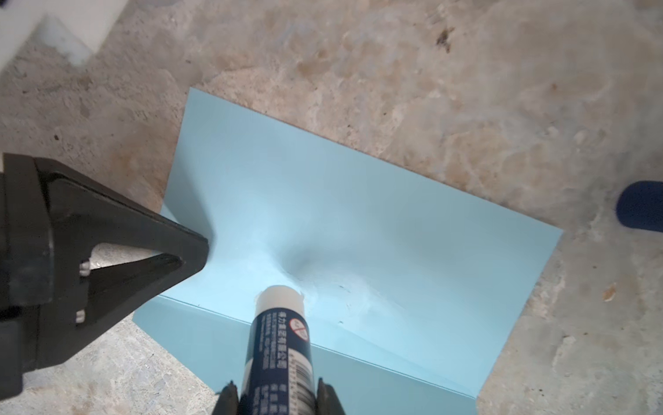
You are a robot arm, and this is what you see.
Operator: Estimate, in the real 3D scene, the distance from the spot at pixel [636, 9] to the spot at pixel [450, 265]. Measure in centimetres. No need to be exact. Number only.
Robot: 15
Operator: I need to know: is the spot at pixel [5, 194] nearer the camera than the spot at pixel [485, 176] is? Return a boolean.
Robot: true
Operator: What's the camera depth reading for the spot at pixel [450, 265] (centimetres)? No need to be exact. Number only.
Robot: 19
Operator: Can you tell me whether the spot at pixel [265, 34] or the spot at pixel [636, 9] is closer to the camera?
Robot: spot at pixel [265, 34]
Operator: does the spot at pixel [235, 343] sit further than 30 centimetres away from the lens
Return a boolean.
Robot: false
Operator: What distance separates the spot at pixel [6, 55] from the camera (centimetres)? No need to be exact. Number only.
Robot: 7
